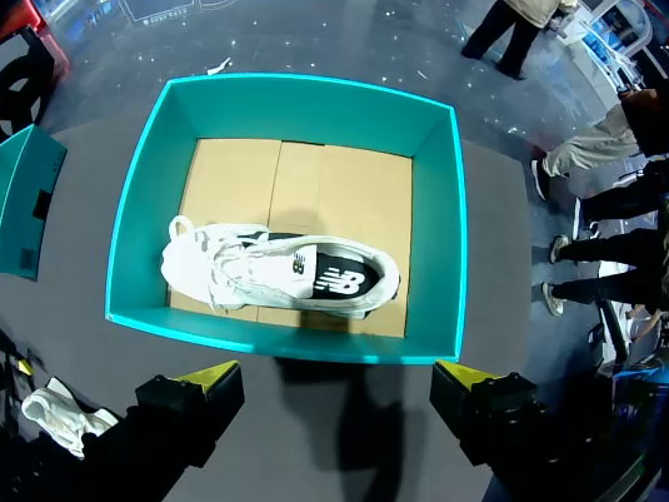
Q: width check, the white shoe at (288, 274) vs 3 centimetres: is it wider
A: Yes.
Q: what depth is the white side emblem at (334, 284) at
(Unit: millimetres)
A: 316 millimetres.
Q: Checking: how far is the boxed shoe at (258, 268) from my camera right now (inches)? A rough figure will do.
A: 10 inches.
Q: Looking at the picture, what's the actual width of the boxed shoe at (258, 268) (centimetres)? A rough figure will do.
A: 7 centimetres.
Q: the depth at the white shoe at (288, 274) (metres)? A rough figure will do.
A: 0.26 metres.
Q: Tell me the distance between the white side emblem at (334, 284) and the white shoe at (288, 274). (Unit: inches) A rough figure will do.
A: 3 inches.
